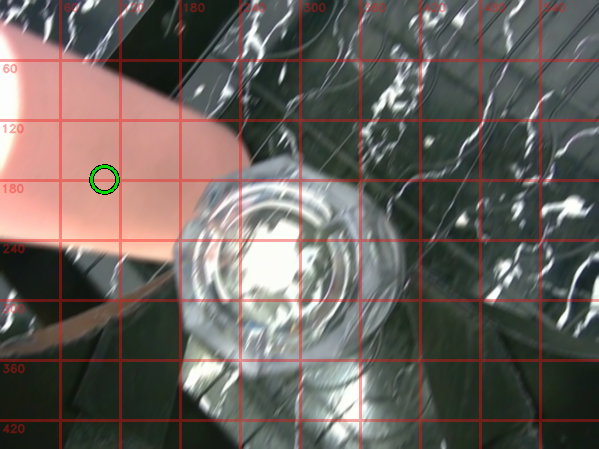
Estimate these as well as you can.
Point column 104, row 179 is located 78 millimeters from the end effector's fingertips.
